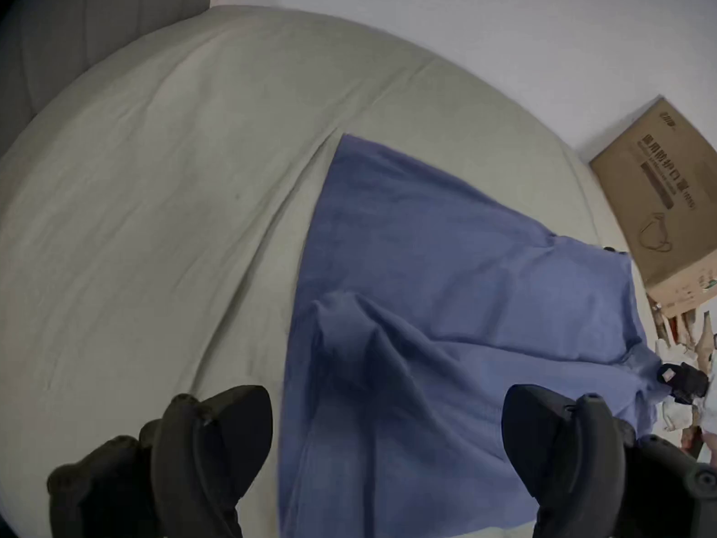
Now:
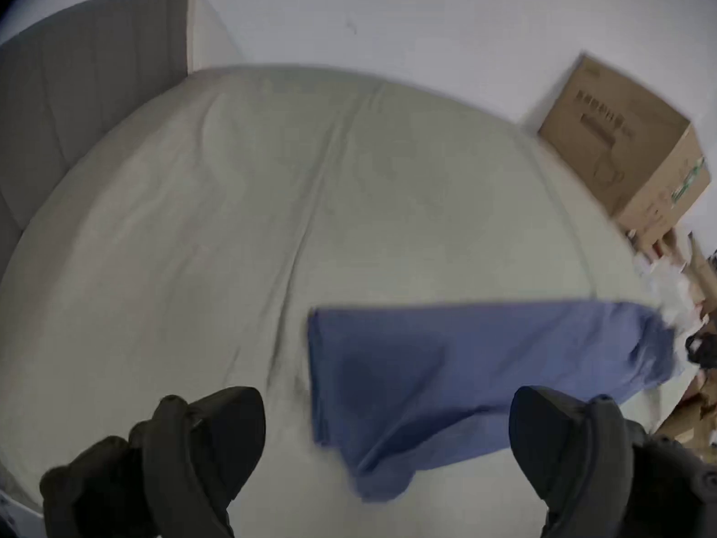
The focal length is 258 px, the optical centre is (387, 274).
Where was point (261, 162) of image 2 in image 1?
[208, 138]
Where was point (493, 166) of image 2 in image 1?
[545, 204]
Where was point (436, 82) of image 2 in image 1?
[495, 75]
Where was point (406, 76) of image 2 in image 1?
[461, 59]
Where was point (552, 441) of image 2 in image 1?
on the gripper
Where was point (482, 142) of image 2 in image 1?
[536, 164]
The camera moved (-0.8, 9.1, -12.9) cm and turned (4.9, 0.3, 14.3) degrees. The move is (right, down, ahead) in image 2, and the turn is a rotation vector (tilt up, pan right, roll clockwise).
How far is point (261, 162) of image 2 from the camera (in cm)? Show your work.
In image 1: (208, 138)
Lens distortion: too large to triangulate
Depth ~ 30.8 cm
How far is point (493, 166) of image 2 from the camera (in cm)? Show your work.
In image 1: (545, 204)
Lens distortion: too large to triangulate
Depth ~ 50.3 cm
